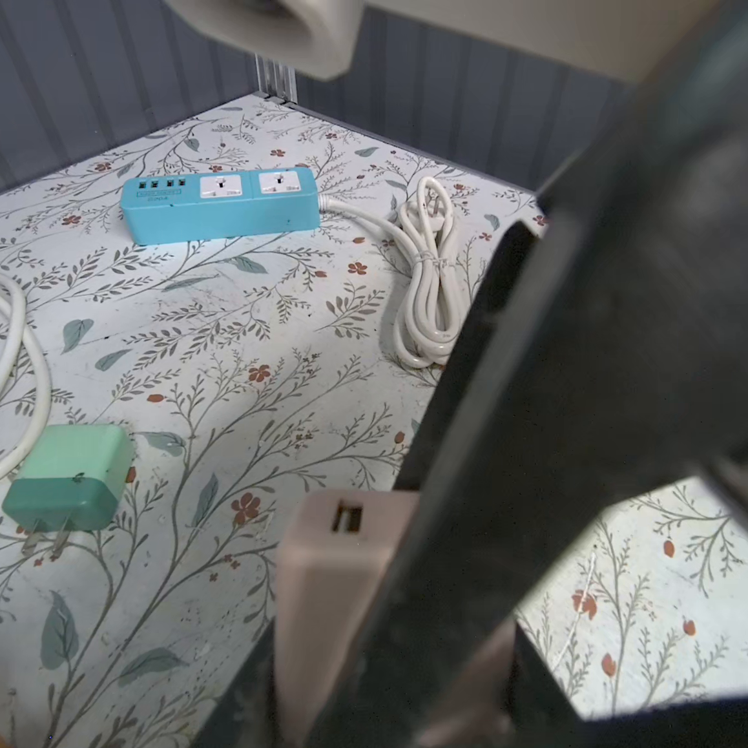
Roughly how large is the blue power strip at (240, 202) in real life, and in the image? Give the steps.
Physical span ≈ 15.5 cm
Opposite edges: (124, 213), (317, 196)
Span in pixels = √((317 - 124)² + (213 - 196)²) = 194 px
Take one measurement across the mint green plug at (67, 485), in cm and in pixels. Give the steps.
Physical span ≈ 4.9 cm
Opposite edges: (67, 425), (67, 529)
Span in pixels = 529 - 425 = 104 px
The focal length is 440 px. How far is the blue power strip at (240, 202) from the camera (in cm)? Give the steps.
Distance from the camera = focal length · physical span / span in pixels = 440 · 15.5 / 194 = 35.2 cm
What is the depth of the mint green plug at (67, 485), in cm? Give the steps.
Distance from the camera = focal length · physical span / span in pixels = 440 · 4.9 / 104 = 20.7 cm
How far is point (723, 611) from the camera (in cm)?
21.6
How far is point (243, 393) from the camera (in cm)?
27.8
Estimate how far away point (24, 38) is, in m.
0.405
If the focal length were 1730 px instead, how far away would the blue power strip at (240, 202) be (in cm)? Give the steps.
Distance from the camera = focal length · physical span / span in pixels = 1730 · 15.5 / 194 = 138.2 cm
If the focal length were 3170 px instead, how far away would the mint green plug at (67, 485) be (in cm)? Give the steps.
Distance from the camera = focal length · physical span / span in pixels = 3170 · 4.9 / 104 = 149.4 cm
